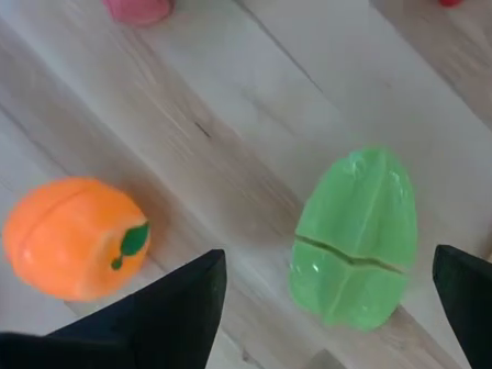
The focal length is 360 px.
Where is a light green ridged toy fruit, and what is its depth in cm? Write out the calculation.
Pixel: (354, 250)
Endpoints: (342, 322), (371, 150)
Size in pixels = sqrt((371 - 342)^2 + (322 - 150)^2) = 174 px
Real size ≈ 7.3 cm
Distance from the camera = focal length * real size / size in pixels = 360 * 7.3 / 174 = 15.1 cm
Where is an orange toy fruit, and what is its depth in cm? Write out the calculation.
Pixel: (76, 236)
Endpoints: (48, 294), (103, 184)
Size in pixels = sqrt((103 - 48)^2 + (294 - 184)^2) = 123 px
Real size ≈ 5.0 cm
Distance from the camera = focal length * real size / size in pixels = 360 * 5.0 / 123 = 14.6 cm
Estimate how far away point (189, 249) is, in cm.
18.3
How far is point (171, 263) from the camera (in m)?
0.185
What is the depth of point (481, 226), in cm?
17.0
